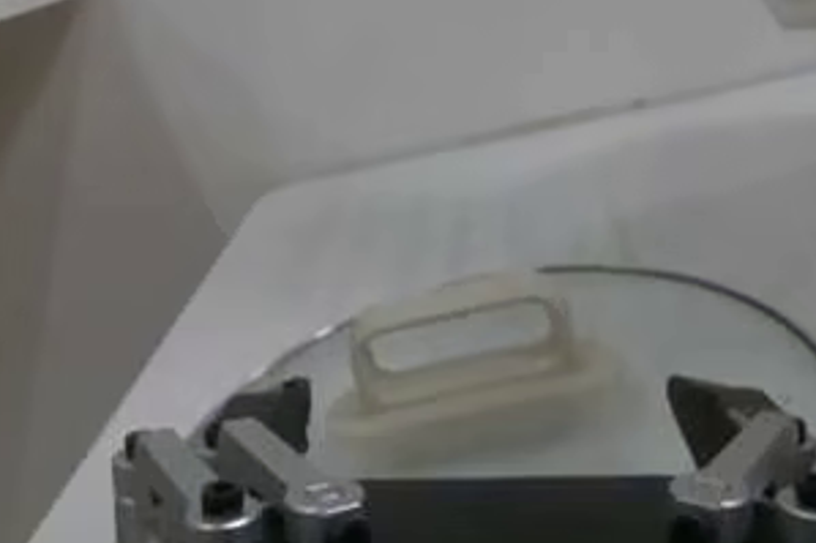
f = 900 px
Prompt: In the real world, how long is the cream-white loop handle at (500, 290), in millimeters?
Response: 89 millimetres

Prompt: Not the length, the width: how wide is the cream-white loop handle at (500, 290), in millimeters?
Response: 43 millimetres

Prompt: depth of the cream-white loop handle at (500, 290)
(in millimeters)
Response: 346 millimetres

